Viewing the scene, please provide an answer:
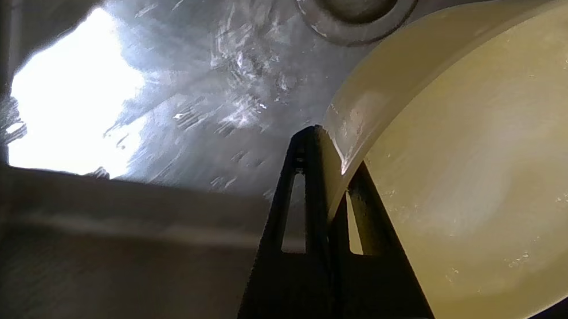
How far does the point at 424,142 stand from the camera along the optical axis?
154mm

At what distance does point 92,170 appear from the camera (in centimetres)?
31.0

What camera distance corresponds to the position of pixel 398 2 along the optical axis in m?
0.32

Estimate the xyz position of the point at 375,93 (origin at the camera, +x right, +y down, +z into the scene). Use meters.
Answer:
(0.024, -0.017, 0.099)

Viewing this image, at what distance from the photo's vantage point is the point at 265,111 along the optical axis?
0.34 meters

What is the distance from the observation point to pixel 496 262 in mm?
151

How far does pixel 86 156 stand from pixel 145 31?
11.2 centimetres

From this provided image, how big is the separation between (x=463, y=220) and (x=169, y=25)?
23.9 cm

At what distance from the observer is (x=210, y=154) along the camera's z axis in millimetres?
338

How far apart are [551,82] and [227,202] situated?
0.28 metres

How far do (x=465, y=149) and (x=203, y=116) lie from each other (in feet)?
0.73

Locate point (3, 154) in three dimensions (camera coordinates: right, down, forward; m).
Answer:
(-0.213, -0.003, 0.284)

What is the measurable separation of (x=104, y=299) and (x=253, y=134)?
176 millimetres

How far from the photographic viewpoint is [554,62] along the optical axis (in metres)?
0.13

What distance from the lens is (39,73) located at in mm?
269

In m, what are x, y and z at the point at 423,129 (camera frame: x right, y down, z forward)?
(0.056, -0.012, 0.152)

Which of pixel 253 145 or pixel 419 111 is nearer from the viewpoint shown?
pixel 419 111

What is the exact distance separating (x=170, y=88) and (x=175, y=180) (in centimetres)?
8.4

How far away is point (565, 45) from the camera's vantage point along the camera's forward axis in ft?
0.40

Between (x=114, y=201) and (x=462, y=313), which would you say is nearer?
(x=462, y=313)

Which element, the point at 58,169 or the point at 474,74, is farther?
the point at 58,169
